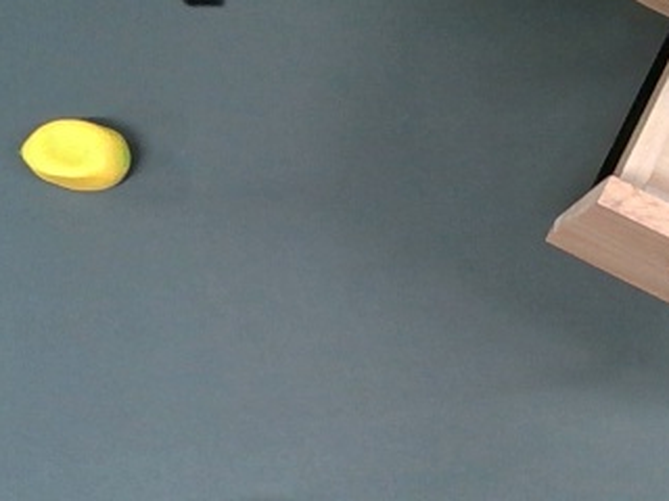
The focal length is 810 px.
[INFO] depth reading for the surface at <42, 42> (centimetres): 73.1
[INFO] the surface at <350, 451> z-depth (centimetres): 64.5
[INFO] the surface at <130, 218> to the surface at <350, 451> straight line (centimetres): 26.7
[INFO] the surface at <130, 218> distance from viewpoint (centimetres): 69.6
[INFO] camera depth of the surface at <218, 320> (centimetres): 67.4
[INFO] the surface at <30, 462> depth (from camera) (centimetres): 67.3
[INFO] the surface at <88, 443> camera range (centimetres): 67.0
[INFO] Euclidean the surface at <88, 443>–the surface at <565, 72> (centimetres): 50.2
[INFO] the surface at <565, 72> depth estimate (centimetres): 67.6
